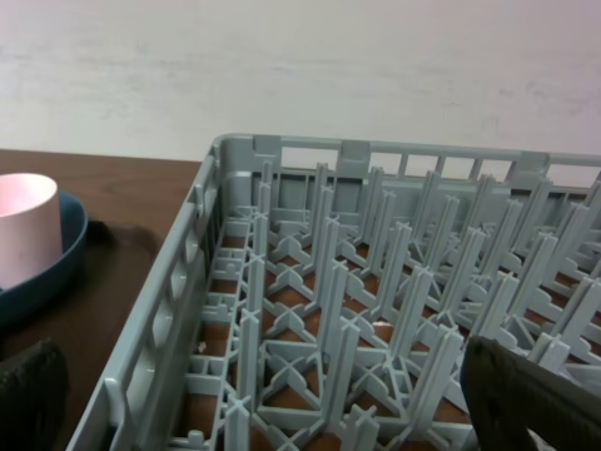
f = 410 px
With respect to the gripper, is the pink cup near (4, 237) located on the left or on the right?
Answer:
left
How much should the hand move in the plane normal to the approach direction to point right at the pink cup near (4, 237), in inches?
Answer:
left 7.4, down 2.4
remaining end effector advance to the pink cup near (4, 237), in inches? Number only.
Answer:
7.7
